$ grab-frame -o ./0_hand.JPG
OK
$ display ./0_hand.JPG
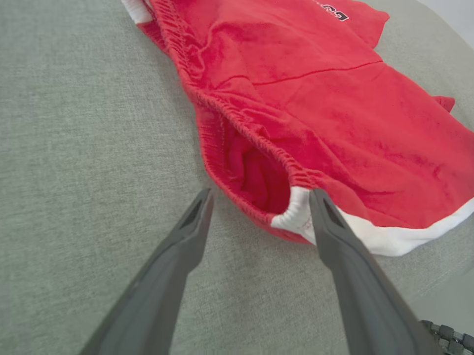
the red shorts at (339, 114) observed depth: 18 centimetres.
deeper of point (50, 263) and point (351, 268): Point (50, 263).
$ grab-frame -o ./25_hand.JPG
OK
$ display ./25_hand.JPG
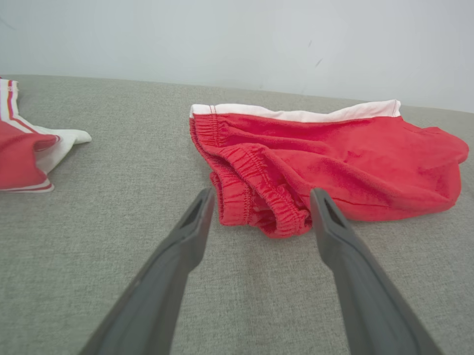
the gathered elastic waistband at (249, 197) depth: 16 centimetres.
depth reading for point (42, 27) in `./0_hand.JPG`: 16 centimetres.
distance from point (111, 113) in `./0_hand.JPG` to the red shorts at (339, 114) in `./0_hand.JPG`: 16 centimetres.
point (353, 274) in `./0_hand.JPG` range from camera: 7 centimetres.
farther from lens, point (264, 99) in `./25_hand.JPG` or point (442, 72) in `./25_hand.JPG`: Point (442, 72) in `./25_hand.JPG`.
